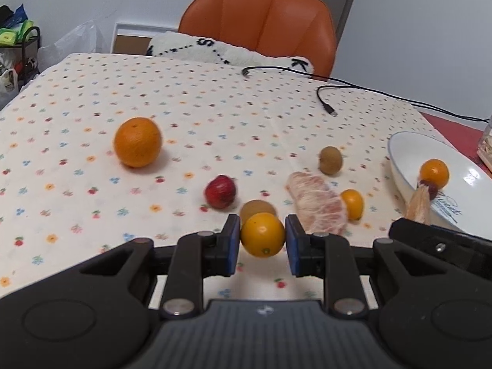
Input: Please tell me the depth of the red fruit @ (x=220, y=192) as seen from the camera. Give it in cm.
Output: Approximately 20.9 centimetres.
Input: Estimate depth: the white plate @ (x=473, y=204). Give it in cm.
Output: 30.9 centimetres or so.
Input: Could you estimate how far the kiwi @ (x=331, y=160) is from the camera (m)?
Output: About 0.285 metres.
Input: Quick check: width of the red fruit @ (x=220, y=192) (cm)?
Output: It measures about 2.5 centimetres.
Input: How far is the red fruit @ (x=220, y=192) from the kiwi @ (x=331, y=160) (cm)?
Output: It comes to 12.6 centimetres.
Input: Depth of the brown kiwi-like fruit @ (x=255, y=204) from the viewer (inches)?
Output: That's 8.0 inches.
